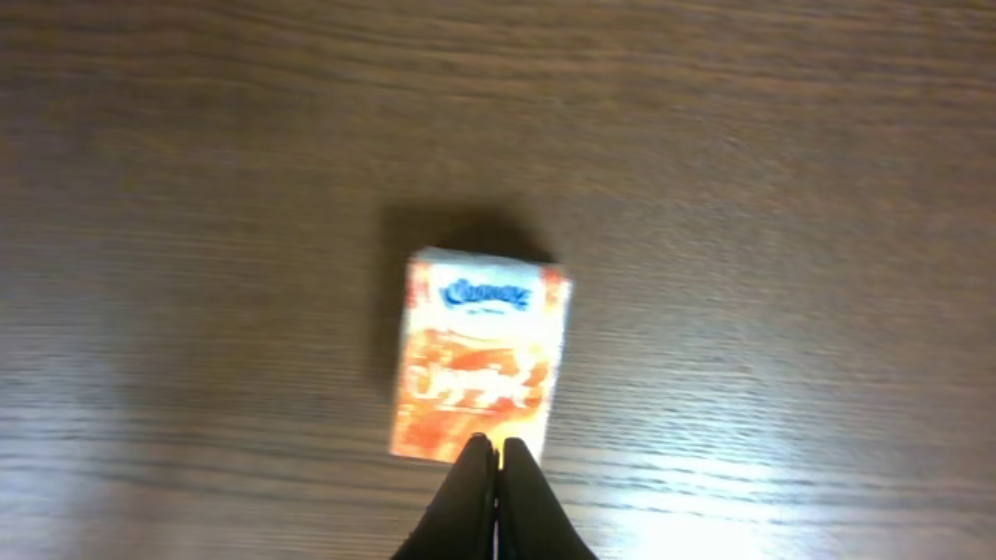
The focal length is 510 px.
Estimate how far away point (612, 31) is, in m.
0.173
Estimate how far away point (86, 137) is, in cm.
17.7
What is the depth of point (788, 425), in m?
0.208
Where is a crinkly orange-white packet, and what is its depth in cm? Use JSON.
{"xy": [486, 302], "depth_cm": 16.3}
